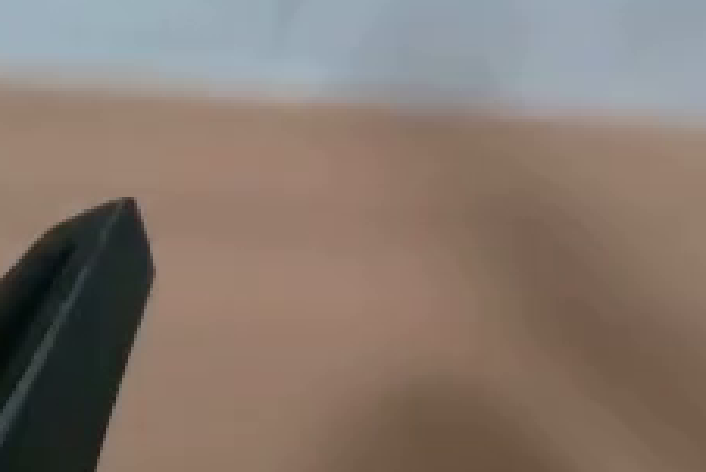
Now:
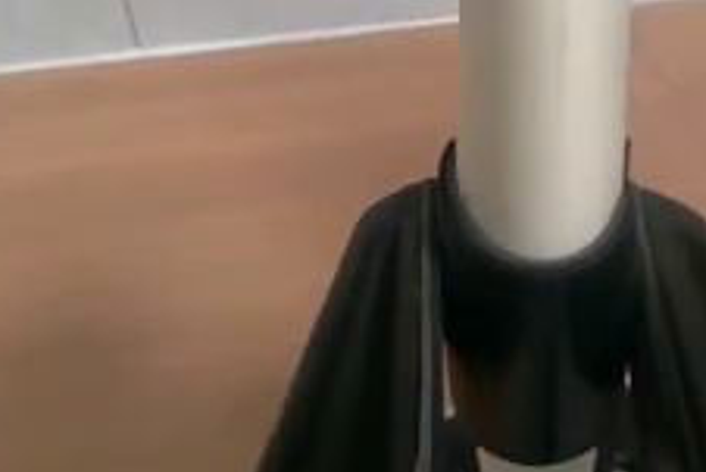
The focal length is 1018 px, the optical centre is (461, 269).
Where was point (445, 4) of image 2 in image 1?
[484, 92]
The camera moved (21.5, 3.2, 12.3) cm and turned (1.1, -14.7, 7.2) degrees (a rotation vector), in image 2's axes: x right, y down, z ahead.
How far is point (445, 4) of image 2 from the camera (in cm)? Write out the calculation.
In image 1: (484, 92)
Lens distortion: small
Without the rotation = (484, 92) rotated by (-1.1, 14.7, -7.2) degrees = (729, 88)
Disparity in x = 729 - 445 = 284 px
Pixels from centre = 729 - 461 = 268 px
Depth = (focal length · move right - pixels from centre · move ahead) / disparity = (1018 · 21.5 - 268 · 12.3) / 284 = (21887 - 3296.4) / 284 = 18590.6 / 284 = 65.5 cm
